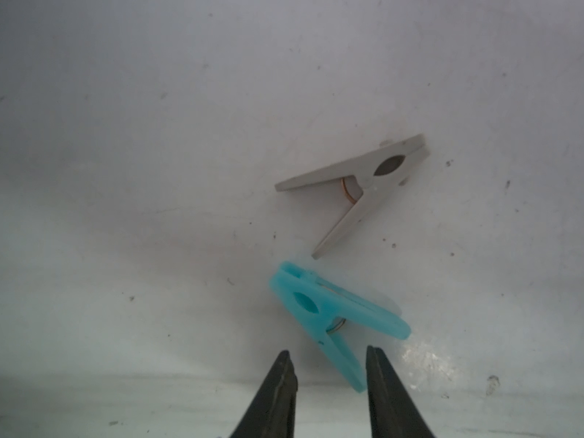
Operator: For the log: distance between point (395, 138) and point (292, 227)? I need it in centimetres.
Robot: 5.0
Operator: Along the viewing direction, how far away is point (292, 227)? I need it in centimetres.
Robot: 9.7
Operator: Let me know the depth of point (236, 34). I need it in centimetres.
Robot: 9.3
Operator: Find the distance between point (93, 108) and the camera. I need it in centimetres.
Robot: 10.4
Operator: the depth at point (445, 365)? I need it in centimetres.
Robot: 9.3
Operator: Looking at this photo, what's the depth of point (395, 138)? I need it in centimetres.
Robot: 8.7
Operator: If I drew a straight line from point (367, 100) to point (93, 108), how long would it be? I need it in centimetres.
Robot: 10.4
